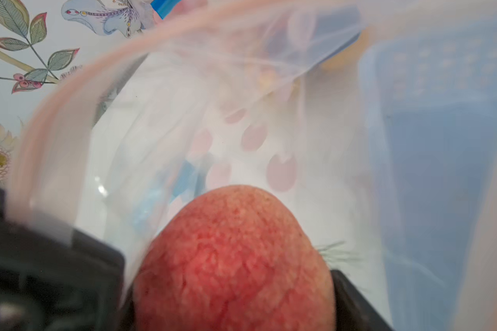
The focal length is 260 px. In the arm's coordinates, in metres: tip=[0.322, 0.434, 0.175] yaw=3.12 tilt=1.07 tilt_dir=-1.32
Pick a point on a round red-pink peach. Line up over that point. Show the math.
Round red-pink peach: pixel (235, 279)
Spot straight below the gripper: (237, 287)
Gap right in the image ≈ 0.012 m
Gap up in the image ≈ 0.000 m
Image right, in the arm's axes = (cos(yaw), sin(yaw)) = (cos(3.12), sin(3.12)) = (-1.000, 0.022)
Image up, in the arm's axes = (-sin(yaw), cos(yaw)) = (-0.022, -1.000)
Move = gap right × image right + gap up × image up = 0.012 × (-1.000, 0.022) + 0.000 × (-0.022, -1.000) = (-0.012, 0.000) m
Goal = tip + move = (0.322, 0.434) + (-0.012, 0.000) = (0.310, 0.434) m
Length of the move = √((-0.012)² + 0.000²) = 0.012 m
Lined up already (within 0.02 m)? 0.012 < 0.02, so yes
